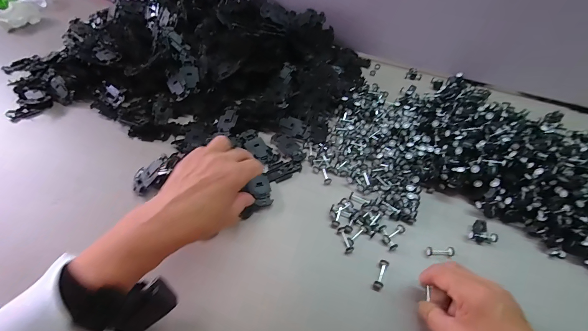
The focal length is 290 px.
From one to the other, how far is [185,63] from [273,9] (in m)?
0.19

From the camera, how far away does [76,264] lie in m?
0.23

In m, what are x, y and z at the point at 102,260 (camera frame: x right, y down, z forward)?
(-0.151, 0.074, 0.224)

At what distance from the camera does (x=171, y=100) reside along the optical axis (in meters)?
0.47

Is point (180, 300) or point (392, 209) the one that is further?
point (392, 209)

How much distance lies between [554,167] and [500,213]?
0.08 m

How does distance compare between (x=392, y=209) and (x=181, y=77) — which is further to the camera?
(x=181, y=77)

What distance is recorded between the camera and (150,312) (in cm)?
26.8

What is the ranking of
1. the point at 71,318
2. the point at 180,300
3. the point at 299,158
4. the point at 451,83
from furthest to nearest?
the point at 451,83 → the point at 299,158 → the point at 180,300 → the point at 71,318

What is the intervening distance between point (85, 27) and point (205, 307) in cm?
56.8

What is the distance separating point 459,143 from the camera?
0.40 meters

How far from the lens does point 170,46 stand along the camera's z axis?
469 millimetres

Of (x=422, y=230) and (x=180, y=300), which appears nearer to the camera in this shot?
(x=180, y=300)

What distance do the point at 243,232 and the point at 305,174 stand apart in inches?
4.78

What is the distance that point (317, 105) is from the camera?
1.565 ft

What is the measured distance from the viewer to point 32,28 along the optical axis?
0.62 metres

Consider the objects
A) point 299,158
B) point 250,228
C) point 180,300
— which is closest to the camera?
point 180,300

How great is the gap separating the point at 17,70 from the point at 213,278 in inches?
21.59

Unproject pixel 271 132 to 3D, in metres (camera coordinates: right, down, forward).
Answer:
(-0.035, -0.053, 0.457)

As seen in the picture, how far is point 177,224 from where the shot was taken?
249mm

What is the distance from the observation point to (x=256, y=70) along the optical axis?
0.48 meters

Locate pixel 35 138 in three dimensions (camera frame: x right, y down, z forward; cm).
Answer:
(-40.6, -4.2, 44.8)

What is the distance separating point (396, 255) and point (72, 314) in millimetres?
323
